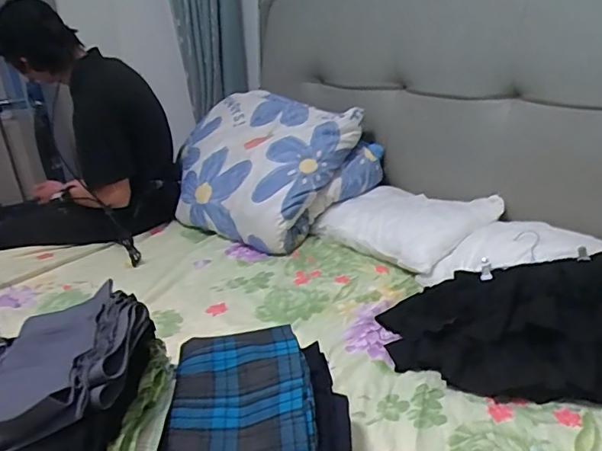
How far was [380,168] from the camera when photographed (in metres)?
1.462

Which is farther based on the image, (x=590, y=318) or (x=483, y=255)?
(x=483, y=255)

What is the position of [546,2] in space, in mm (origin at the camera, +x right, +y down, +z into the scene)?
(549, -499, 1158)

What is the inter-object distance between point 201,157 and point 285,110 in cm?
28.7

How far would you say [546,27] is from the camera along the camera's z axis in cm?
115.4

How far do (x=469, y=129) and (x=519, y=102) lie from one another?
0.137 m

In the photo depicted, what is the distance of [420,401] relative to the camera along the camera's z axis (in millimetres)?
834

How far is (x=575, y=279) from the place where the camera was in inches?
35.78

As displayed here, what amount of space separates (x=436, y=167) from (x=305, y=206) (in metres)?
0.362

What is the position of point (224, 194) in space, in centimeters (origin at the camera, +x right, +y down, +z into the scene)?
(-21.1, -8.6, 143.3)

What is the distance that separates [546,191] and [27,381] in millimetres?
1076

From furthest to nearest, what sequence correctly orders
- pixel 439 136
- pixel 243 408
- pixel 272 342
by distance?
pixel 439 136 → pixel 272 342 → pixel 243 408

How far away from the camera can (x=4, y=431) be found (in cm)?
53.9

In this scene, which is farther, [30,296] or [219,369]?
[30,296]

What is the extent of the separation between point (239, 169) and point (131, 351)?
88.0cm

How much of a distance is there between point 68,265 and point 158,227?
0.914ft

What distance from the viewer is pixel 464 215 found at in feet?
4.079

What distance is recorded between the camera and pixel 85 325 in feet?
2.240

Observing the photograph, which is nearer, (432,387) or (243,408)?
(243,408)

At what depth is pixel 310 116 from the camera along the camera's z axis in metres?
1.469

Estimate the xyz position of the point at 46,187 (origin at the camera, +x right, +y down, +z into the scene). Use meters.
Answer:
(-0.763, -0.113, 1.551)

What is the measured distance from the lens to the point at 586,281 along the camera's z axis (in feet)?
2.938

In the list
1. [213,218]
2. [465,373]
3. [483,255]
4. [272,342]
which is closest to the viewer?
[272,342]
